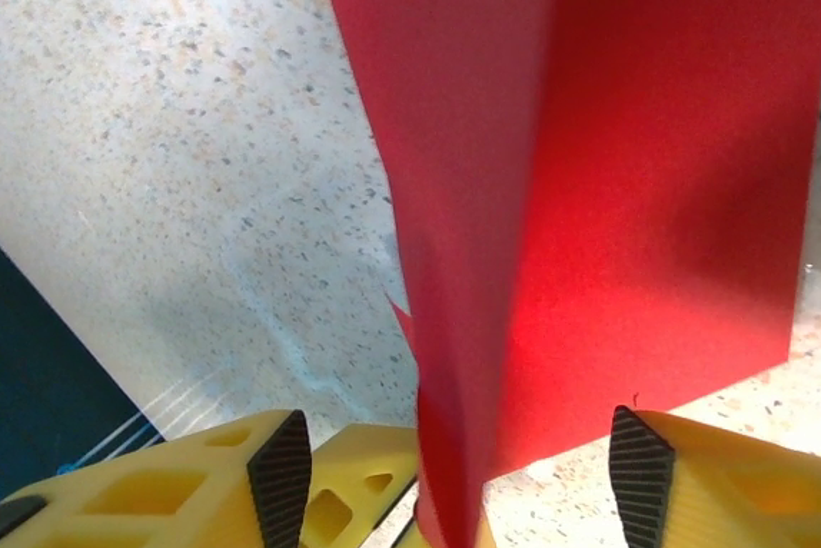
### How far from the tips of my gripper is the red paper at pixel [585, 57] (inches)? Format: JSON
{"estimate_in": 2.6}

